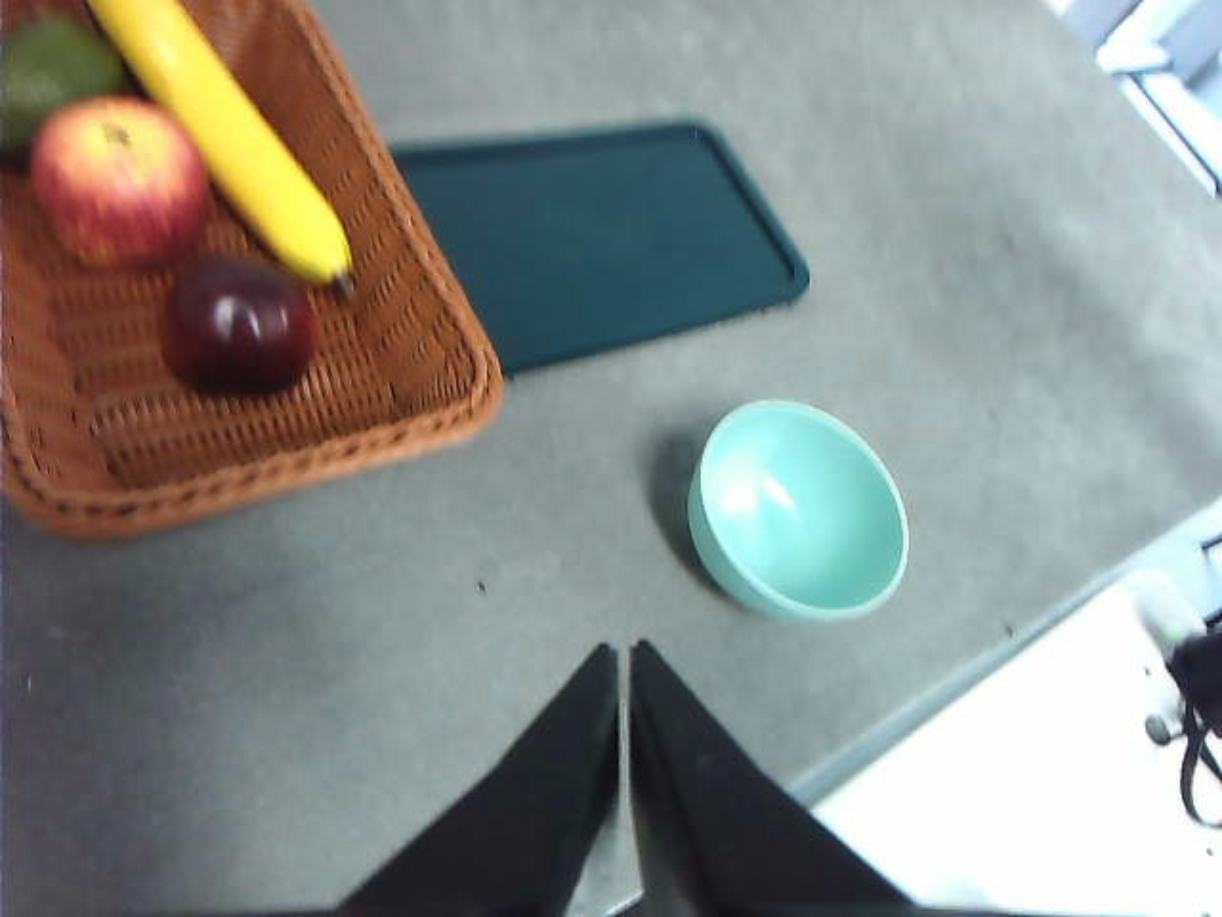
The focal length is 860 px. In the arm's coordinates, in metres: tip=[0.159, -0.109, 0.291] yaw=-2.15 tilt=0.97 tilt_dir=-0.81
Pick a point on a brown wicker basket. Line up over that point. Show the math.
Brown wicker basket: at (411, 363)
Spot straight below the gripper: (409, 898)
Gap right in the picture ≈ -0.034 m
Gap up in the picture ≈ 0.229 m
Picture right, in the arm's axes = (cos(yaw), sin(yaw)) = (cos(-2.15), sin(-2.15)) = (-0.547, -0.837)
Picture up, in the arm's axes = (-sin(yaw), cos(yaw)) = (0.837, -0.547)
Move = gap right × picture right + gap up × picture up = -0.034 × (-0.547, -0.837) + 0.229 × (0.837, -0.547) = (0.210, -0.097) m
Target = tip + move = (0.159, -0.109) + (0.210, -0.097) = (0.369, -0.206) m
Length of the move = √(0.210² + (-0.097)²) = 0.231 m
Lined up already (within 0.02 m)? 0.231 ≥ 0.02, so no
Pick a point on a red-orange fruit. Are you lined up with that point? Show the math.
Red-orange fruit: at (121, 176)
Spot straight below the gripper: (409, 898)
Gap right in the picture ≈ -0.162 m
Gap up in the picture ≈ 0.255 m
Picture right, in the arm's axes = (cos(yaw), sin(yaw)) = (cos(-2.15), sin(-2.15)) = (-0.547, -0.837)
Picture up, in the arm's axes = (-sin(yaw), cos(yaw)) = (0.837, -0.547)
Move = gap right × picture right + gap up × picture up = -0.162 × (-0.547, -0.837) + 0.255 × (0.837, -0.547) = (0.302, -0.004) m
Target = tip + move = (0.159, -0.109) + (0.302, -0.004) = (0.461, -0.113) m
Length of the move = √(0.302² + (-0.004)²) = 0.302 m
Lined up (within 0.02 m)? 0.302 ≥ 0.02, so no
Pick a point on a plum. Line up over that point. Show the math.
Plum: at (235, 327)
Spot straight below the gripper: (409, 898)
Gap right in the picture ≈ -0.105 m
Gap up in the picture ≈ 0.197 m
Picture right, in the arm's axes = (cos(yaw), sin(yaw)) = (cos(-2.15), sin(-2.15)) = (-0.547, -0.837)
Picture up, in the arm's axes = (-sin(yaw), cos(yaw)) = (0.837, -0.547)
Move = gap right × picture right + gap up × picture up = -0.105 × (-0.547, -0.837) + 0.197 × (0.837, -0.547) = (0.222, -0.020) m
Target = tip + move = (0.159, -0.109) + (0.222, -0.020) = (0.381, -0.129) m
Length of the move = √(0.222² + (-0.020)²) = 0.223 m
Lined up already (within 0.02 m)? 0.223 ≥ 0.02, so no
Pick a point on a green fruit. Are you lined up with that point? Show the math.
Green fruit: at (54, 69)
Spot straight below the gripper: (409, 898)
Gap right in the picture ≈ -0.209 m
Gap up in the picture ≈ 0.317 m
Picture right, in the arm's axes = (cos(yaw), sin(yaw)) = (cos(-2.15), sin(-2.15)) = (-0.547, -0.837)
Picture up, in the arm's axes = (-sin(yaw), cos(yaw)) = (0.837, -0.547)
Move = gap right × picture right + gap up × picture up = -0.209 × (-0.547, -0.837) + 0.317 × (0.837, -0.547) = (0.380, 0.002) m
Target = tip + move = (0.159, -0.109) + (0.380, 0.002) = (0.539, -0.107) m
Length of the move = √(0.380² + 0.002²) = 0.380 m
Lined up (within 0.02 m)? 0.380 ≥ 0.02, so no
